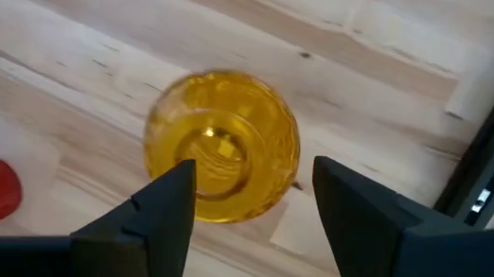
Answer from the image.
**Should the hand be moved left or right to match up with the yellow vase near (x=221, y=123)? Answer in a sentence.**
Aligning the TCP with the yellow vase near (x=221, y=123) requires a shift to the left.

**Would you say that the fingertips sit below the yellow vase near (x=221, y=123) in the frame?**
Yes.

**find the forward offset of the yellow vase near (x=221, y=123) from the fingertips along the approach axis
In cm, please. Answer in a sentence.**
The gripper's remaining advance to be level with the yellow vase near (x=221, y=123) is 1.7 centimetres.

